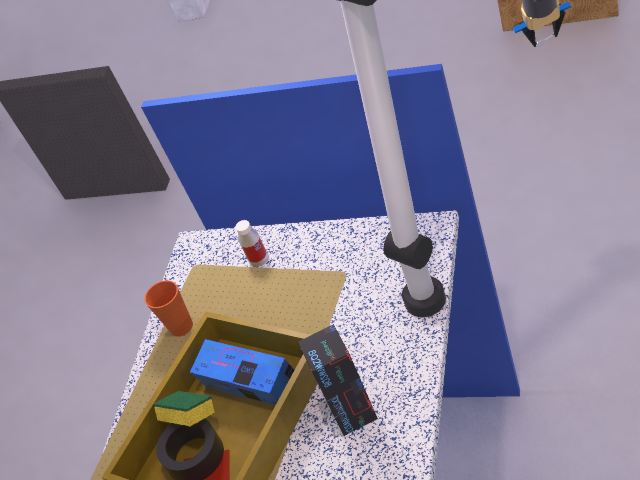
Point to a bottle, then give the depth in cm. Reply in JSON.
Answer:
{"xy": [251, 244], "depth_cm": 202.2}

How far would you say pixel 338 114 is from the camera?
203.2 centimetres

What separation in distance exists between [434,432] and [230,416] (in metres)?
0.391

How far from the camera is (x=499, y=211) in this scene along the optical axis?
3.194 metres

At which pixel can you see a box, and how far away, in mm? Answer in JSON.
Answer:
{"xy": [242, 371], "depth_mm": 1789}

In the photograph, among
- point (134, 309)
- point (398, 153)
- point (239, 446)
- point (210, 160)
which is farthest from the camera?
point (134, 309)

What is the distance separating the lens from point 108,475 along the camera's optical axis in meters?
1.712

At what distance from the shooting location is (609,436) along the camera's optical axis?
8.341ft

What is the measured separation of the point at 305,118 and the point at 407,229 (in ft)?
1.510

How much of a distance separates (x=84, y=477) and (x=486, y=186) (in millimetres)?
1601

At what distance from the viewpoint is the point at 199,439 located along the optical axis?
1.800 metres

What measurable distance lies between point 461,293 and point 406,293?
0.579m

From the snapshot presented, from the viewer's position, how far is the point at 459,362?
8.616 feet

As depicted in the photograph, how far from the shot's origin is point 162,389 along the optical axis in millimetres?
1812

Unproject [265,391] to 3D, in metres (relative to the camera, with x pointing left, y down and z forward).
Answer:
(0.098, 0.273, 1.748)

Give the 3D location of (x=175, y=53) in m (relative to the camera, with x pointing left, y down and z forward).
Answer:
(0.658, -0.849, 4.420)

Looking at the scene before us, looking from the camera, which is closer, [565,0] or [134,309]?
[134,309]

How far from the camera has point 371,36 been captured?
4.790 ft

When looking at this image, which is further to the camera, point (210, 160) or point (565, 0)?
point (565, 0)
